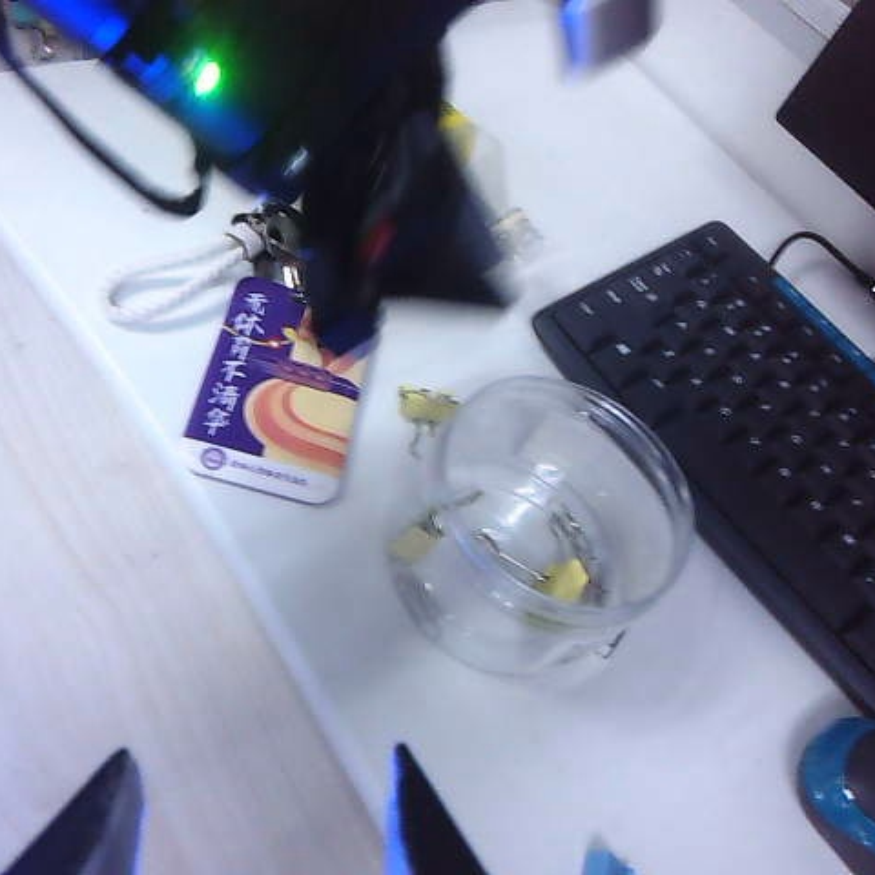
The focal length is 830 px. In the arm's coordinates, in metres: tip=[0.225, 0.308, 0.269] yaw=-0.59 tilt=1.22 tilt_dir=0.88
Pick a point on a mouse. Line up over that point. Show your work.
Mouse: at (859, 773)
Spot straight below the gripper: below the picture
Offset right in the picture ≈ 0.243 m
Offset up in the picture ≈ 0.062 m
Picture right, in the arm's axes = (cos(yaw), sin(yaw)) = (cos(-0.59), sin(-0.59)) = (0.831, -0.556)
Picture up, in the arm's axes = (-sin(yaw), cos(yaw)) = (0.556, 0.831)
Move = offset right × picture right + offset up × picture up = 0.243 × (0.831, -0.556) + 0.062 × (0.556, 0.831) = (0.236, -0.084) m
Goal = tip + move = (0.225, 0.308) + (0.236, -0.084) = (0.461, 0.224) m
Distance to move = √(0.236² + (-0.084)²) = 0.251 m
Lined up before the move (within 0.02 m)? 0.251 ≥ 0.02, so no
